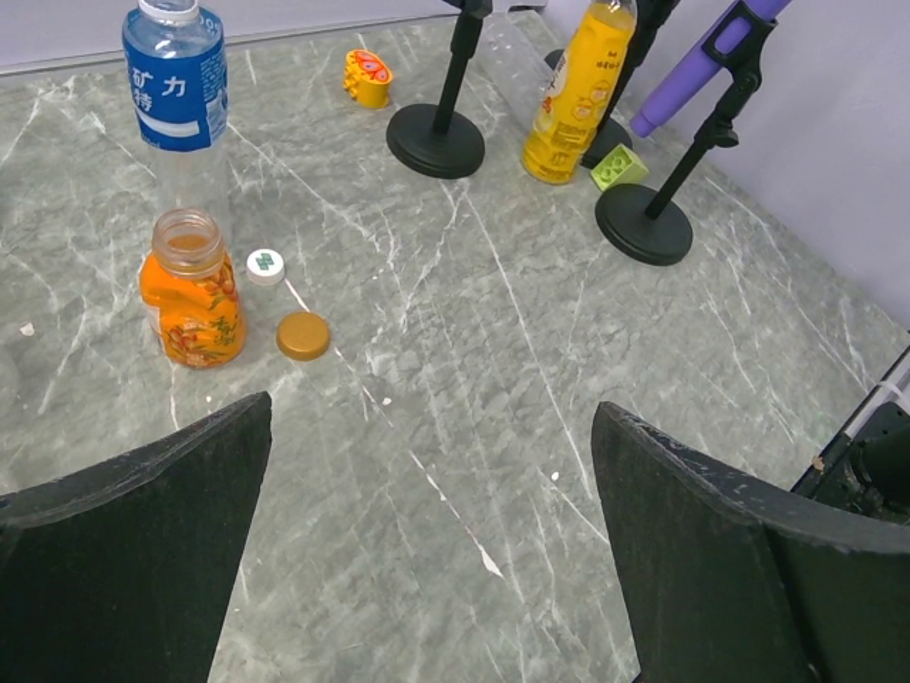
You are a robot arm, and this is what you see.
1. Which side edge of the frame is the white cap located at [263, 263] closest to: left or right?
left
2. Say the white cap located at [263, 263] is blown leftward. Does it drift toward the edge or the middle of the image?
the edge
